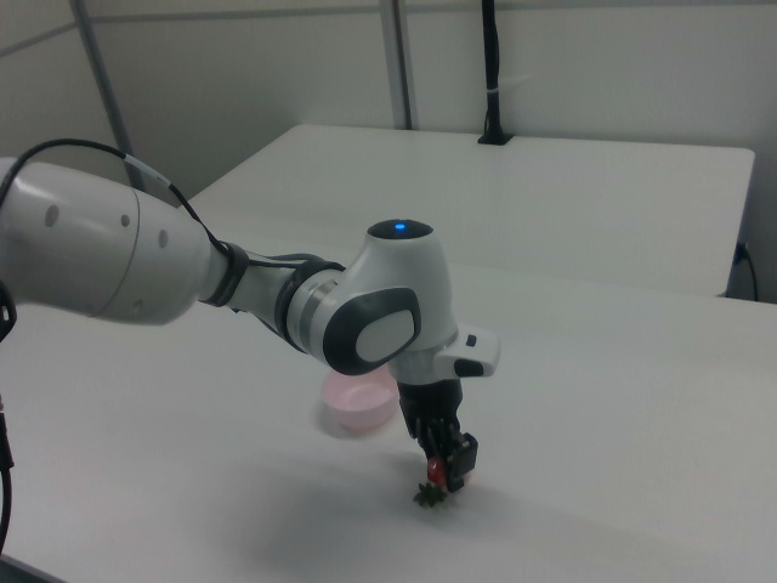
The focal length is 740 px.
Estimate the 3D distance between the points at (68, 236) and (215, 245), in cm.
20.0
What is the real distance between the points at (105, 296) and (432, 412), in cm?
41.0
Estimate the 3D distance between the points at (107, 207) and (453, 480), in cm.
54.2
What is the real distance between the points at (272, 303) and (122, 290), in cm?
24.1
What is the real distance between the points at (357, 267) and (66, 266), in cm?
29.0
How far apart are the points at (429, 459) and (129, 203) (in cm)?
53.2
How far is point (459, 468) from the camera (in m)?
0.861
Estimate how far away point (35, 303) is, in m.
0.553
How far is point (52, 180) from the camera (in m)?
0.533
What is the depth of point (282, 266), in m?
0.791
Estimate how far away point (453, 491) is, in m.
0.916
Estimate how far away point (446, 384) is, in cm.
83.2
